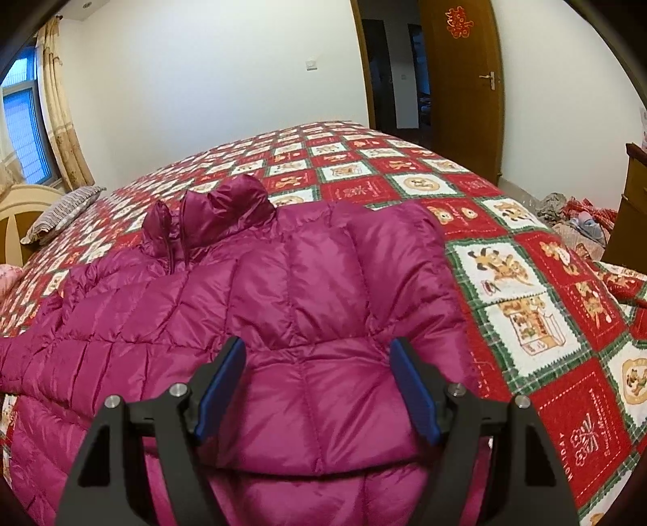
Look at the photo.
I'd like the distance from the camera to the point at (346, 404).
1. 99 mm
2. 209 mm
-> 1
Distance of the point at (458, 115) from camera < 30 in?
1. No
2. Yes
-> 1
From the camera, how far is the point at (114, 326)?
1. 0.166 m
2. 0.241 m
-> 1
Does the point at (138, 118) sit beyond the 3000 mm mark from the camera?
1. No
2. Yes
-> 1
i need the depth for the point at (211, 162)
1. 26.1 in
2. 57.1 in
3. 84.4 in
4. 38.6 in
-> 1
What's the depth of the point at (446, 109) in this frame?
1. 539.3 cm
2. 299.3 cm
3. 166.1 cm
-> 3
